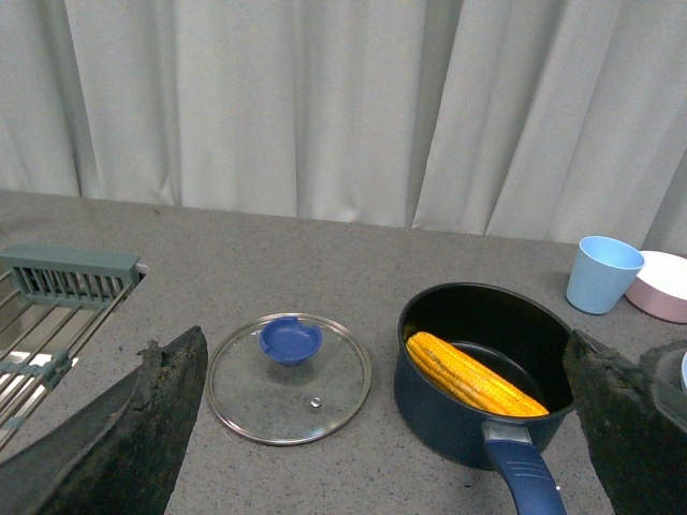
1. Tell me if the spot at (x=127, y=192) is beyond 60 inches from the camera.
no
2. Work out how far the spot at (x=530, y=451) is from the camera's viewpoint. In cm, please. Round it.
30 centimeters
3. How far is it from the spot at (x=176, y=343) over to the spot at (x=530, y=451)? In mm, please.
299 millimeters
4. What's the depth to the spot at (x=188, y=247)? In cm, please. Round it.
64 centimeters
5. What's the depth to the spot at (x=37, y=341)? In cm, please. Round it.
55 centimeters
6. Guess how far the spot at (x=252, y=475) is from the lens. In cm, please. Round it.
35 centimeters
